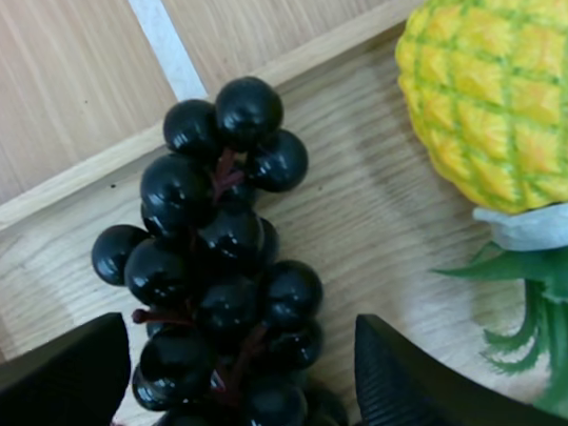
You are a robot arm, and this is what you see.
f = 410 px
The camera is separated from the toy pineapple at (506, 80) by 3.6 inches.
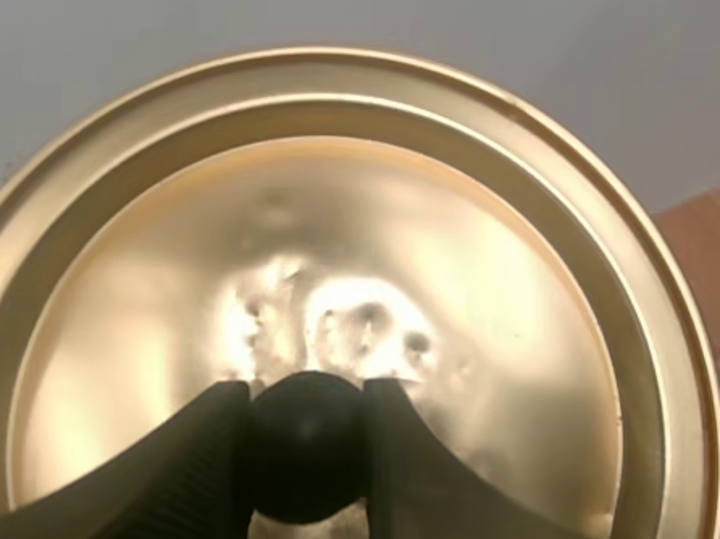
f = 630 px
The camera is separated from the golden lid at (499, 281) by 5.7 inches.
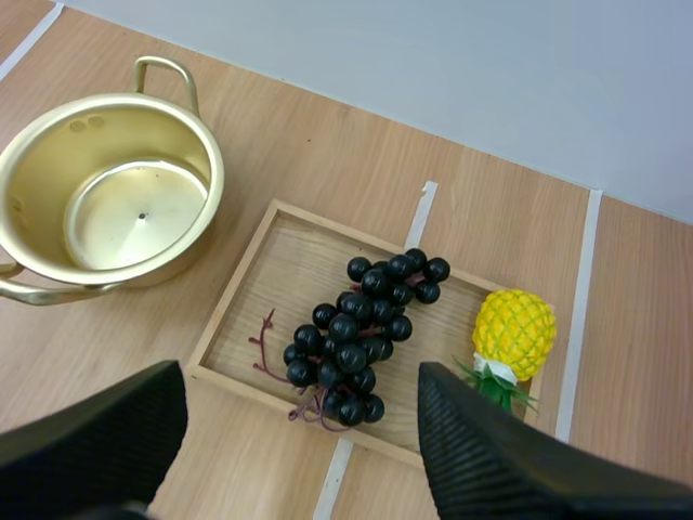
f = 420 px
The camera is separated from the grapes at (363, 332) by 12.6 inches.
